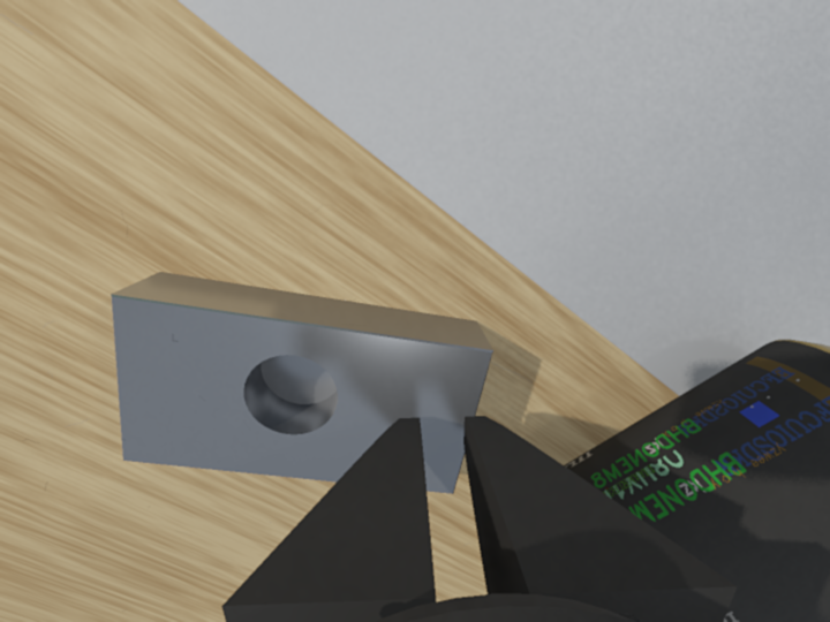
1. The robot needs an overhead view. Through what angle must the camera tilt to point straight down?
20 degrees
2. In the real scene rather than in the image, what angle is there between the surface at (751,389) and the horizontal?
85 degrees
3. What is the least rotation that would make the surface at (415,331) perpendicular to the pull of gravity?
90 degrees
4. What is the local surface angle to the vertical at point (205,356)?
90 degrees
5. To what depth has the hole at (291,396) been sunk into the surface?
0.6 inches
